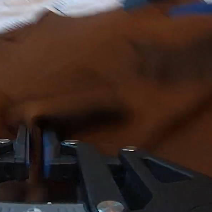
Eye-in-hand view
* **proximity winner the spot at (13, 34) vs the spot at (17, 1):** The spot at (13, 34)
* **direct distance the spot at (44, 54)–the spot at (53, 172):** 162 mm
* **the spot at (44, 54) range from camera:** 237 mm
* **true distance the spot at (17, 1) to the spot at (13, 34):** 100 mm
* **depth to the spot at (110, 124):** 163 mm
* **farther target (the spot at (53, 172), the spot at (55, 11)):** The spot at (55, 11)
